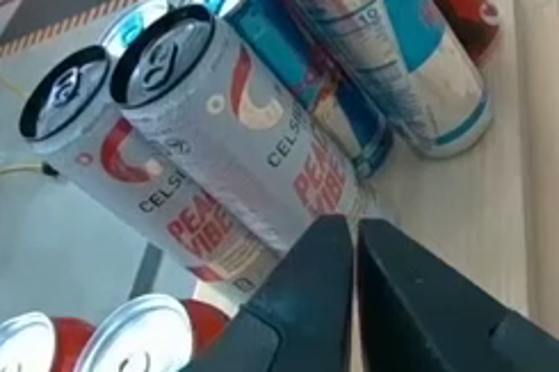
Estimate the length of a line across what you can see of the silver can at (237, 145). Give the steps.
Real span ~ 5.2 cm
Edges: (201, 182), (288, 95)
Span in the image = sqrt((288 - 201)**2 + (182 - 95)**2) = 123 px
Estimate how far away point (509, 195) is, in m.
0.354
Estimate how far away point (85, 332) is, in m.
0.289
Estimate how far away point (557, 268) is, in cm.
36.4
